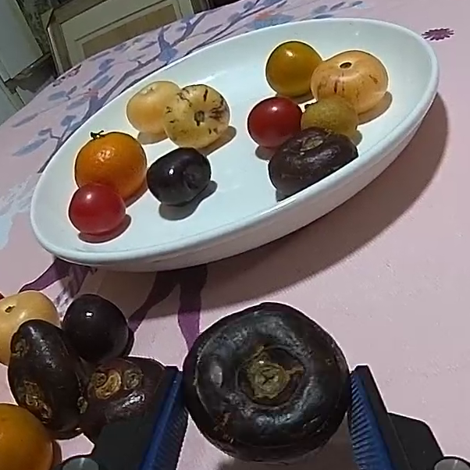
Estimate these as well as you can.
If the image is revealed gradually from the bottom up, which of the red tomato seen at (275, 119) or the dark round fruit seen at (263, 375) appears last?
A) the dark round fruit
B) the red tomato
=> B
If a cord tied at the lens exactly reached the dark round fruit seen at (263, 375), would it be too short for the red tomato seen at (275, 119)?
A) yes
B) no
=> A
Suppose the lens is sharp at the distance of the red tomato seen at (275, 119). Is the dark round fruit seen at (263, 375) blurry from being behind the focus or in front of the focus?
A) in front of the focus
B) behind the focus
=> A
